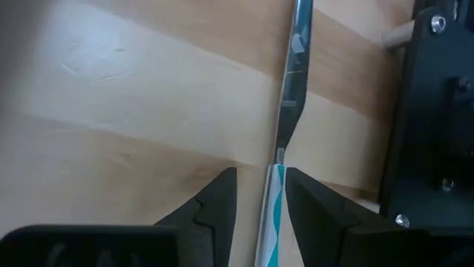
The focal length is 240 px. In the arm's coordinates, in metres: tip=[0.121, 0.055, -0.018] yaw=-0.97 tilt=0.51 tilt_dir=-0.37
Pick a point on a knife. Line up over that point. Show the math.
Knife: pixel (290, 89)
Going straight down, the gripper lands at: (258, 174)
Error right in the image: about 0.016 m
Error up in the image: about 0.039 m
Image right, in the arm's axes = (cos(yaw), sin(yaw)) = (cos(-0.97), sin(-0.97)) = (0.565, -0.825)
Image up, in the arm's axes = (-sin(yaw), cos(yaw)) = (0.825, 0.565)
Move = error right * image right + error up * image up = 0.016 * (0.565, -0.825) + 0.039 * (0.825, 0.565) = (0.041, 0.009) m
New position = tip + move = (0.121, 0.055) + (0.041, 0.009) = (0.162, 0.064) m
Length of the move = sqrt(0.041^2 + 0.009^2) = 0.042 m
Lined up before moving (within 0.02 m)? 0.042 >= 0.02, so no
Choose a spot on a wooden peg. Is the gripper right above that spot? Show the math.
Wooden peg: pixel (396, 33)
Going straight down, the gripper lands at: (258, 174)
Error right in the image: about 0.087 m
Error up in the image: about 0.074 m
Image right, in the arm's axes = (cos(yaw), sin(yaw)) = (cos(-0.97), sin(-0.97)) = (0.565, -0.825)
Image up, in the arm's axes = (-sin(yaw), cos(yaw)) = (0.825, 0.565)
Move = error right * image right + error up * image up = 0.087 * (0.565, -0.825) + 0.074 * (0.825, 0.565) = (0.110, -0.030) m
New position = tip + move = (0.121, 0.055) + (0.110, -0.030) = (0.231, 0.025) m
Length of the move = sqrt(0.110^2 + (-0.030)^2) = 0.114 m
Lined up (within 0.02 m)? 0.114 >= 0.02, so no
